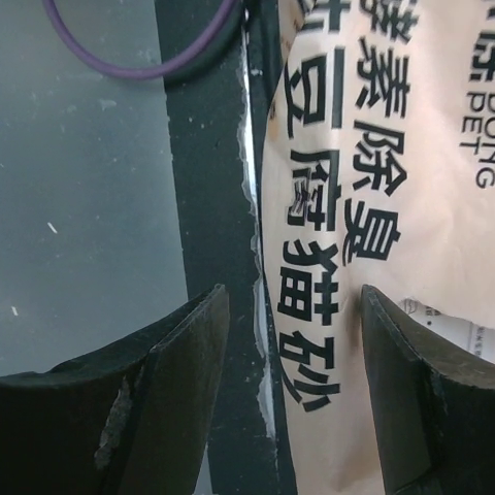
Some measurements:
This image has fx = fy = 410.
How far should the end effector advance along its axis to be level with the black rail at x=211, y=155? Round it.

The black rail at x=211, y=155: 14 centimetres.

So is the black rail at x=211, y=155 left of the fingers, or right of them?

Left, that's it.

